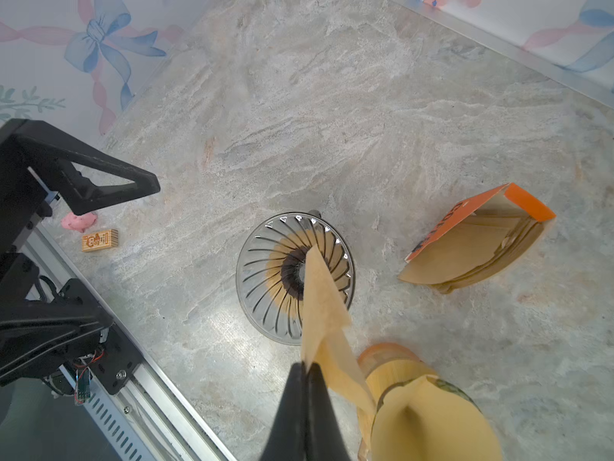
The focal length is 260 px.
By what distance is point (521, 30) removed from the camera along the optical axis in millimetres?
413

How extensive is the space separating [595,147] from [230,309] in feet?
1.91

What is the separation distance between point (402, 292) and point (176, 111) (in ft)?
1.66

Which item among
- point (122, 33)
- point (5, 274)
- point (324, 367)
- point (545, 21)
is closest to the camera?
point (324, 367)

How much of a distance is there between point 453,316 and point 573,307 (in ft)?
0.49

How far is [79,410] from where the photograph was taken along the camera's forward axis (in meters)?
0.42

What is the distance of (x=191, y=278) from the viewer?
0.43 m

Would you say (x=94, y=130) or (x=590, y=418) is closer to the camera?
(x=590, y=418)

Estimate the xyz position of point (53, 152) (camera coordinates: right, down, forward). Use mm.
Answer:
(-164, -47, 165)

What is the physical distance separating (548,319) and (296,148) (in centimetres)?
42.7

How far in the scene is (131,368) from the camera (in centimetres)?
41.3

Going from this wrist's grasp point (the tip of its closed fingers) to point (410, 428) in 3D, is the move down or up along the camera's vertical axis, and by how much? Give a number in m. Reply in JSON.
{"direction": "down", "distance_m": 0.134}

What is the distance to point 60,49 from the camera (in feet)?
1.44

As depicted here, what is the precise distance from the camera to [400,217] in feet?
1.30

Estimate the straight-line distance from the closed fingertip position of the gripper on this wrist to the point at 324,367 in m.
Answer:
0.01

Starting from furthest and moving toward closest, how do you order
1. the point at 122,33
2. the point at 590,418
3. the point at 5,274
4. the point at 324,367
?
the point at 122,33, the point at 590,418, the point at 5,274, the point at 324,367

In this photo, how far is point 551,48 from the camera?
0.41 meters

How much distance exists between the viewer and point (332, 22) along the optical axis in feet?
1.56

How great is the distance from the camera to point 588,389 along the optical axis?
32.6cm

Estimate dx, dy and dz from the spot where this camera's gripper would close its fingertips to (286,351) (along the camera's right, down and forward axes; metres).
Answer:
(-0.029, 0.120, 0.295)

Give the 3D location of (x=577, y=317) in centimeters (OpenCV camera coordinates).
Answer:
(35.3, 10.6, 34.1)

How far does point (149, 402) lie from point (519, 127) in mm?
698

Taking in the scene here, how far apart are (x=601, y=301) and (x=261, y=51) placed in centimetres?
63.8

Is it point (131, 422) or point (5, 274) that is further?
point (131, 422)

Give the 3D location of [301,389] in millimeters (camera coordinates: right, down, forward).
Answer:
(-2, 45, 78)

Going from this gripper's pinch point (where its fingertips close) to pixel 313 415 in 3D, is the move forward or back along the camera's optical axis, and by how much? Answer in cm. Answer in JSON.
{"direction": "back", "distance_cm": 2.7}
